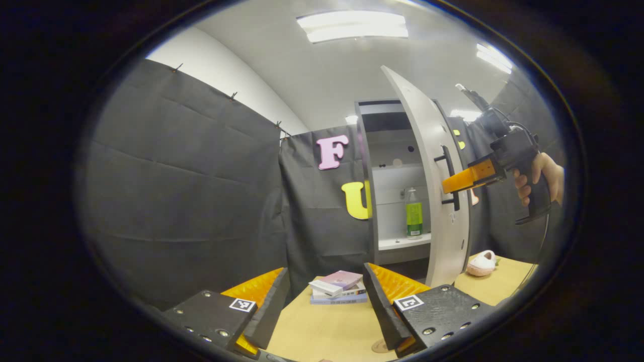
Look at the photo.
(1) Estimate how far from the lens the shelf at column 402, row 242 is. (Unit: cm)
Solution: About 52.1 centimetres
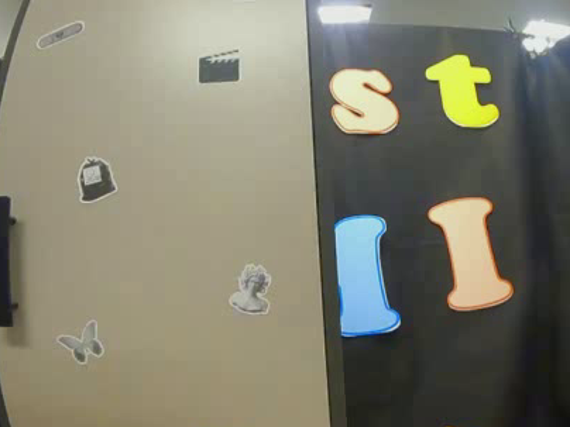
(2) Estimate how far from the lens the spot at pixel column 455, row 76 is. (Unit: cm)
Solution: About 118.8 centimetres
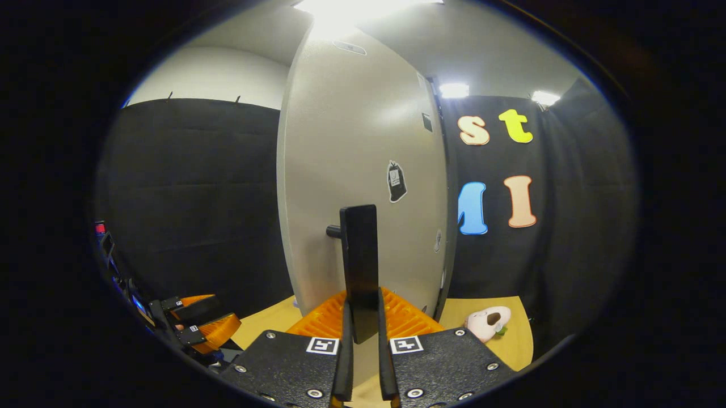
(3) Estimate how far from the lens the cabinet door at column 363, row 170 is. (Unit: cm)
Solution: About 17.7 centimetres
